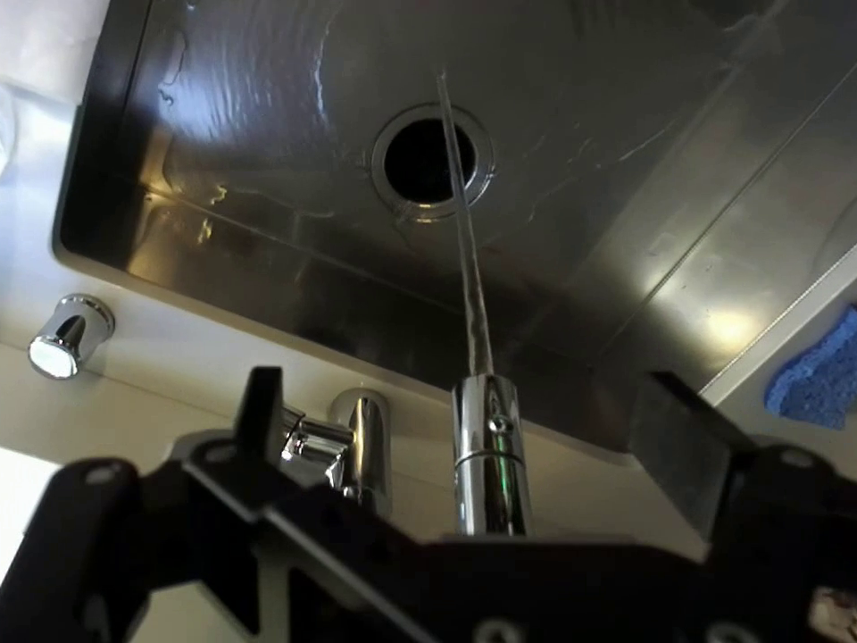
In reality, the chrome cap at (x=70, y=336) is 1.6 inches wide.
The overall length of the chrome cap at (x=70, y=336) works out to 2.9 inches.
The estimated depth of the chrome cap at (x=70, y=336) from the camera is 19.3 inches.
